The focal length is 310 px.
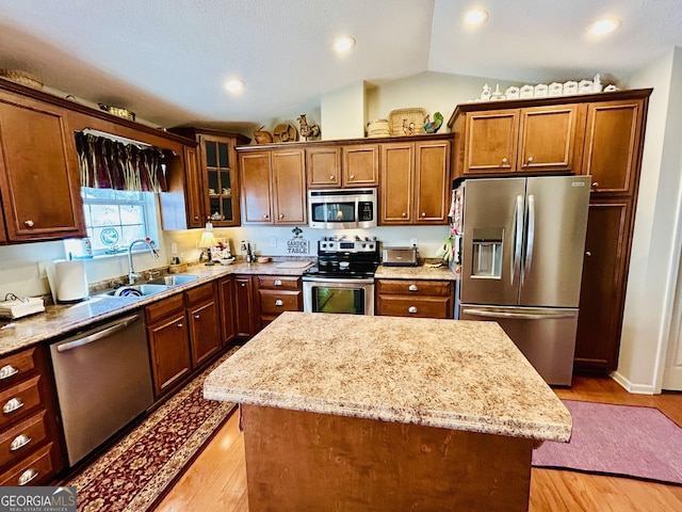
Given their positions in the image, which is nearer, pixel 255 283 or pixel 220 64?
pixel 220 64

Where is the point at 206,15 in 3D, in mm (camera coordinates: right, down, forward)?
(-836, -1490, 1932)

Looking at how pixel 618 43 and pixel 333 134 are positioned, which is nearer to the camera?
pixel 618 43

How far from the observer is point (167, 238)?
332cm

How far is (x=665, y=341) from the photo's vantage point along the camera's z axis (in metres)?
2.47

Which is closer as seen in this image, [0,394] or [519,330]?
[0,394]

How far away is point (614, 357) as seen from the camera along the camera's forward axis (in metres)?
2.70

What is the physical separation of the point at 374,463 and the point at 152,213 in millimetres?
3144

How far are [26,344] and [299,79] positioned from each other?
9.09 feet

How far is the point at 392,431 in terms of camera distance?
41.1 inches

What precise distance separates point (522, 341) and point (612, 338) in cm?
81

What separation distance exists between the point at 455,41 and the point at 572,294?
2242mm

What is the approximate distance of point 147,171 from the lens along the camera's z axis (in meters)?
2.89

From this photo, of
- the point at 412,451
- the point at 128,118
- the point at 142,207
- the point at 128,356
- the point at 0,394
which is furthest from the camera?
the point at 142,207

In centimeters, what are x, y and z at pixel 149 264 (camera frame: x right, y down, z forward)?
(-190, 8, 309)

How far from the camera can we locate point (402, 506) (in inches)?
42.6

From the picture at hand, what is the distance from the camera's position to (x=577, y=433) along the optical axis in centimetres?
211

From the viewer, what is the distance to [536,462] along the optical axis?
6.20 ft

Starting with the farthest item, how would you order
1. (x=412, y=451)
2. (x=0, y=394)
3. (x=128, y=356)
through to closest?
(x=128, y=356) → (x=0, y=394) → (x=412, y=451)

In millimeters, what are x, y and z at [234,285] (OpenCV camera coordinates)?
(-1141, 315, 3354)

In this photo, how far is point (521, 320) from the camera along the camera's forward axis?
2564mm

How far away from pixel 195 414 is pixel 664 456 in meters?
3.12

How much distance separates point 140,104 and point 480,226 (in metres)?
3.16
